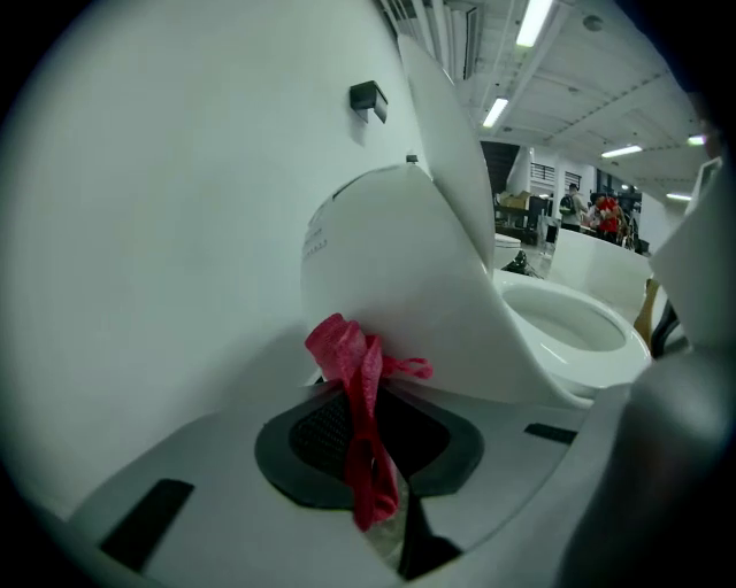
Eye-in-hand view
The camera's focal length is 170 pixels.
Q1. What depth does the camera see the red cloth at, in centimeters?
A1. 9.1

Q2. Is the surface at (267, 245) or the surface at (298, 237) the nearer one?
A2. surface at (267, 245)

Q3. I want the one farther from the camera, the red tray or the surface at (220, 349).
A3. No red tray in view

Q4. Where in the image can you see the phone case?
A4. Not visible

